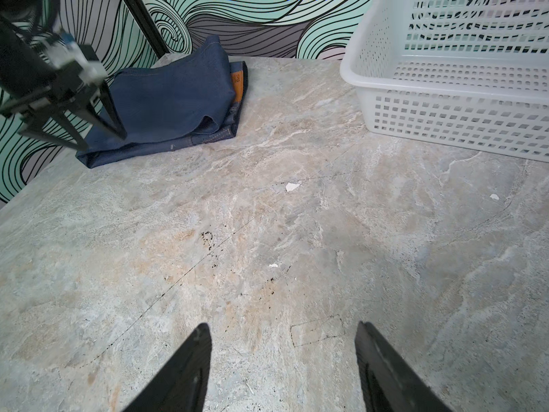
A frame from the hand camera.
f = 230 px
pixel x=121, y=24 camera depth: 24.9 inches
Euclidean pixel x=453, y=229–pixel x=121, y=24: 34.4 inches
closer to camera (pixel x=402, y=309 vs pixel x=241, y=78): pixel x=402, y=309
depth reading for pixel x=453, y=229: 10.3 inches
Euclidean pixel x=321, y=29–pixel x=45, y=174: 24.6 inches
3D distance between pixel x=241, y=78 and pixel x=402, y=309: 19.1 inches
pixel x=45, y=174 range from camera: 18.5 inches
lens-to-pixel x=321, y=29 distance: 18.5 inches
